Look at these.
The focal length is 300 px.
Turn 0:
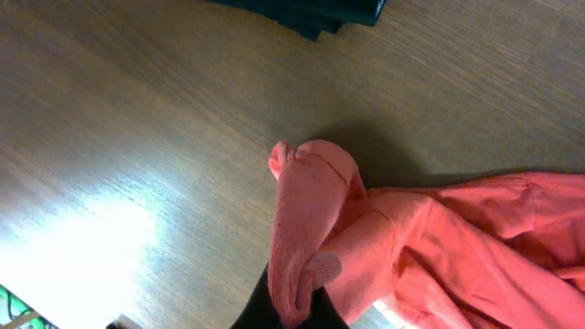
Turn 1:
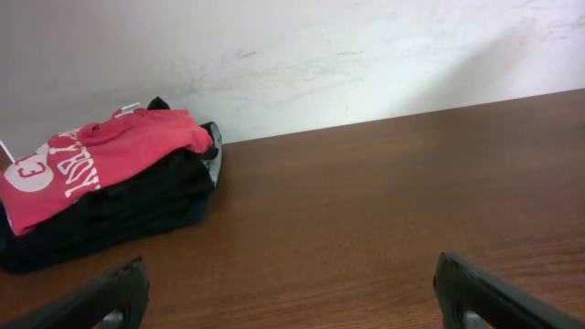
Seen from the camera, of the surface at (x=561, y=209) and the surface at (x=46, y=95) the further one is the surface at (x=46, y=95).
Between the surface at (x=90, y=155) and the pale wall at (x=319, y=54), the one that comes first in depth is the surface at (x=90, y=155).
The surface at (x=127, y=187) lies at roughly 370 mm from the camera.
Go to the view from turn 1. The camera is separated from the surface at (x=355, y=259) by 317 mm.
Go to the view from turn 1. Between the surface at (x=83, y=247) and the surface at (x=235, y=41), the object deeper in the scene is the surface at (x=235, y=41).
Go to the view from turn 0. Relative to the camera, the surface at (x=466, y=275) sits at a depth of 307 mm.
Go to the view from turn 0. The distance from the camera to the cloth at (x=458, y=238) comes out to 306 mm.
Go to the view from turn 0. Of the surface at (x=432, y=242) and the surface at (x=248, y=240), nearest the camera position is the surface at (x=432, y=242).
